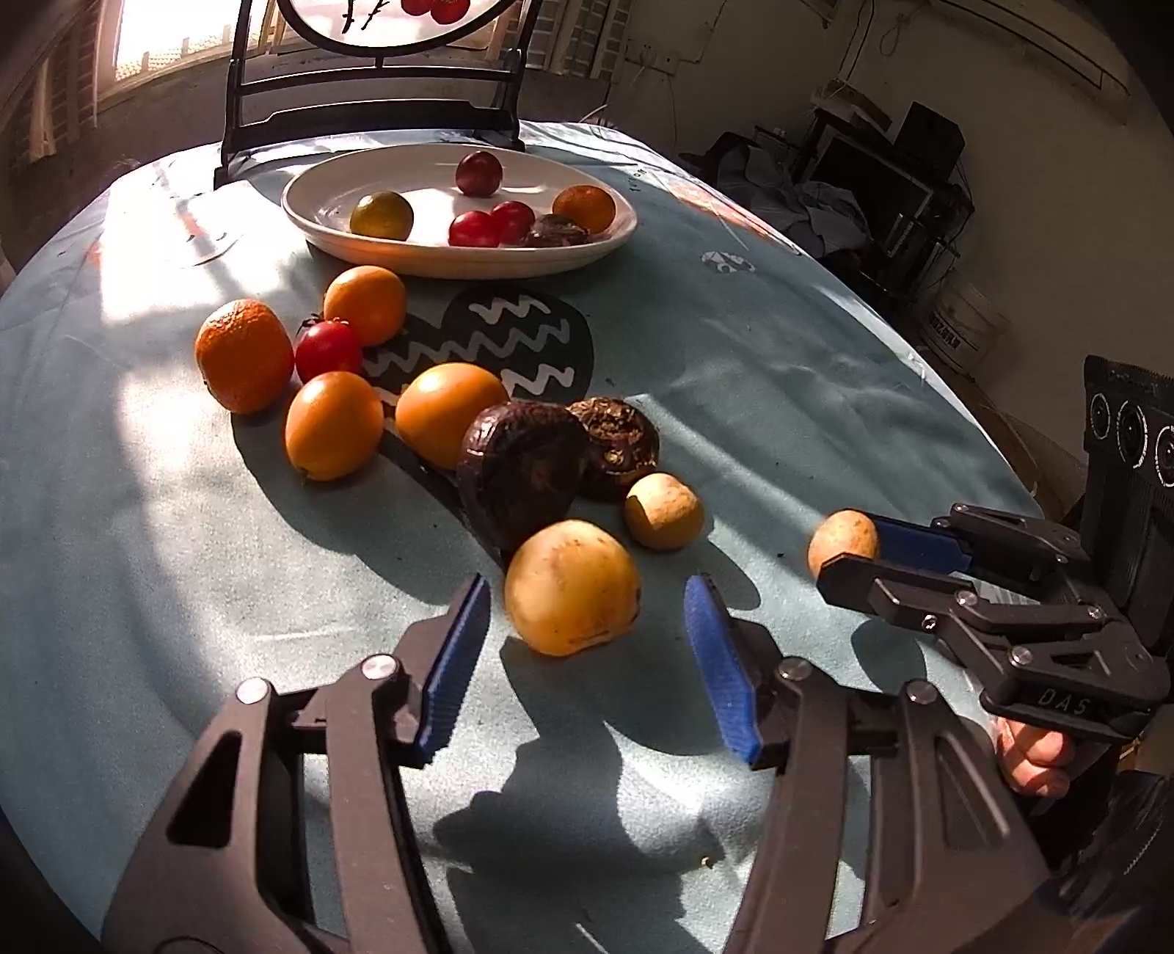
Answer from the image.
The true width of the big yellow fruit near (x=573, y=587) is 3.8 centimeters.
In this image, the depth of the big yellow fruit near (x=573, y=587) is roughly 11.0 centimeters.
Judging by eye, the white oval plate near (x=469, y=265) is 20.3 centimeters from the camera.
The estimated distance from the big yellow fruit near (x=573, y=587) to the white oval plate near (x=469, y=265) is 16.9 centimeters.
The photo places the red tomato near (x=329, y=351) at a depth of 15.4 centimeters.
